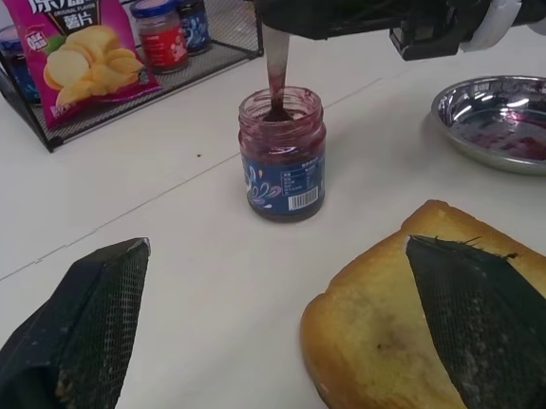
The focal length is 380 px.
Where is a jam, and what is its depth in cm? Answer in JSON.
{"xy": [283, 158], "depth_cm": 23.1}
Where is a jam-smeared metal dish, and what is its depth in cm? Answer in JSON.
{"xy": [457, 92], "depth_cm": 33.5}
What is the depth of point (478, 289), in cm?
7.0
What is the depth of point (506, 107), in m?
0.333
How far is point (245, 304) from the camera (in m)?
0.228
